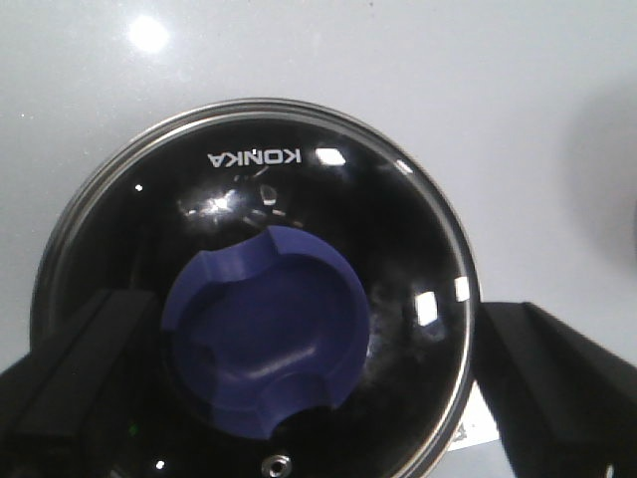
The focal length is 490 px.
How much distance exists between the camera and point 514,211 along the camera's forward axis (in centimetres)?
30.0

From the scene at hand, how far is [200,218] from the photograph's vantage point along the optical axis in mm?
189

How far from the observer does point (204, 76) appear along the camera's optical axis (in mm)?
291

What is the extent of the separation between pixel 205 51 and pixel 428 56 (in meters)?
0.14

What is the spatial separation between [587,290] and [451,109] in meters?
0.14

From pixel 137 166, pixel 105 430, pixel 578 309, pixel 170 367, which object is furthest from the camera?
pixel 578 309

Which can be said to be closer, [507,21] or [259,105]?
[259,105]

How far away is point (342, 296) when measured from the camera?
0.489ft

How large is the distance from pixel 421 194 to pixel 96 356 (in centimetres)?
14.7

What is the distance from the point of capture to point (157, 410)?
17.5 cm

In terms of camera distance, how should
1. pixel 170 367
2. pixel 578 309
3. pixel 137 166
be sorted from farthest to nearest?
pixel 578 309, pixel 137 166, pixel 170 367

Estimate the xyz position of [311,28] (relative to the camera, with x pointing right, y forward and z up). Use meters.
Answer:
(-0.005, 0.300, 0.115)

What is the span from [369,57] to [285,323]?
0.21 metres

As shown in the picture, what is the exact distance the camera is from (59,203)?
0.904 ft

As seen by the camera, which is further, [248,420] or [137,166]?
[137,166]

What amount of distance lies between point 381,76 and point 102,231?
189mm

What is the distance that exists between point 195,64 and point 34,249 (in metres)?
0.14

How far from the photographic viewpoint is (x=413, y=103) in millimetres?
301

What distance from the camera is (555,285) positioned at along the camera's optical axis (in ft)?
0.98

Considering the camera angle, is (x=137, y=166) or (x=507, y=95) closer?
(x=137, y=166)

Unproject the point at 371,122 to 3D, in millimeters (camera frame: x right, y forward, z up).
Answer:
(32, 297, 57)

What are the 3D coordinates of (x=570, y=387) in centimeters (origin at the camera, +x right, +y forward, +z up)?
(4.1, 8.0, -2.8)

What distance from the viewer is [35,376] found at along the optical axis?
3.08 inches
